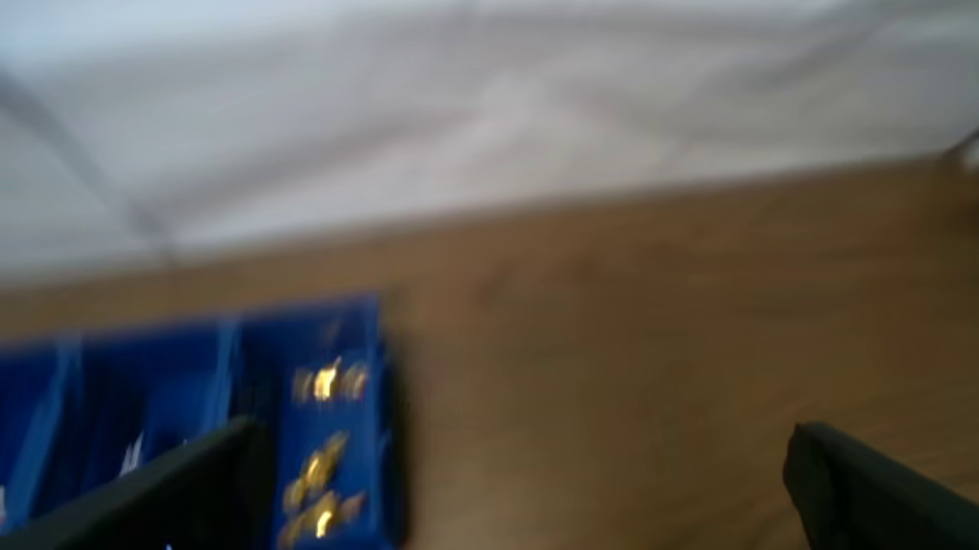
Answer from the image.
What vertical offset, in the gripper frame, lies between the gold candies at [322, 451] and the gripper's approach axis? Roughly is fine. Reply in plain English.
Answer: Looking through the wrist camera, the vertical separation between the gripper's forward line and the gold candies at [322, 451] is 239mm down.
